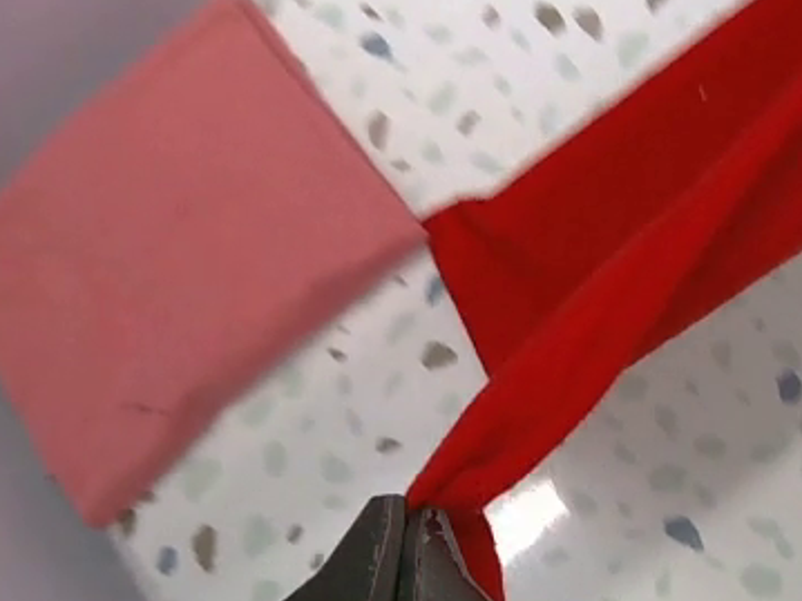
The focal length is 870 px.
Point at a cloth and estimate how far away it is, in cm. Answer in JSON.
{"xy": [204, 215], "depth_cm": 49.7}
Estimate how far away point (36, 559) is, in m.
0.47
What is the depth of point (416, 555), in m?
0.11
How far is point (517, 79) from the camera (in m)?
0.49
